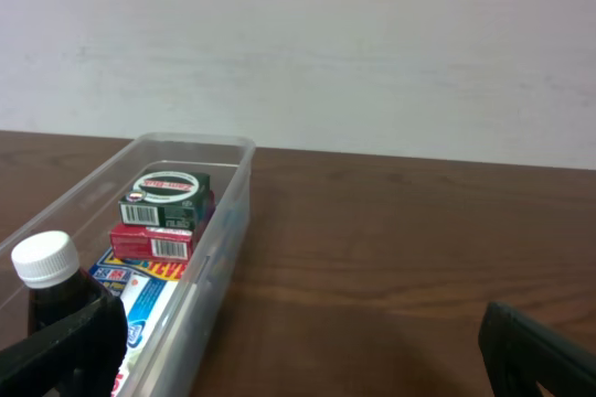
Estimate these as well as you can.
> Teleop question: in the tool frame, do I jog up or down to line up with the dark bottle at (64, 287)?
Down.
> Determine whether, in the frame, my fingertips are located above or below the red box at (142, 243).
Below.
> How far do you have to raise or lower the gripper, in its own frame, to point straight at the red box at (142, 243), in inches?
3.6 in down.
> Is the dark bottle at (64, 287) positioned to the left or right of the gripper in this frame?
Left.
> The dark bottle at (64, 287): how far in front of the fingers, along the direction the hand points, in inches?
Approximately 3.6 in.
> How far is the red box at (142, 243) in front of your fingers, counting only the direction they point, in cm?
Approximately 18.8 cm.
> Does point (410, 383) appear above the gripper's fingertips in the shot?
No.
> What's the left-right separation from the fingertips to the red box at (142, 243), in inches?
5.4 in to the left.
